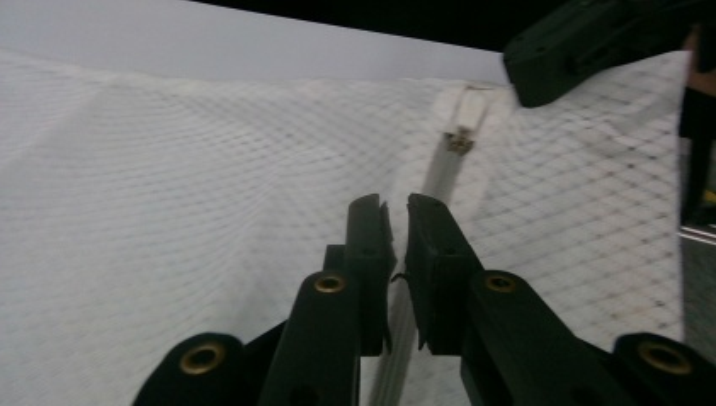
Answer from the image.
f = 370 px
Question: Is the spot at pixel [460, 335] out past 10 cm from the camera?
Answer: nope

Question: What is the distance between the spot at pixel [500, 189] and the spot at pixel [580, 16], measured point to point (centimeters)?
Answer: 7.8 cm

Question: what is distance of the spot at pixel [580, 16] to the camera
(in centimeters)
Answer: 15.1 cm

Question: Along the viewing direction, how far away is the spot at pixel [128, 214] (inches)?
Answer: 7.0 in

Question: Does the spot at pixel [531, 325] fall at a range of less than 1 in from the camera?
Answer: nope

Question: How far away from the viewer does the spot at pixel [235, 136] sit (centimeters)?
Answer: 21.6 cm

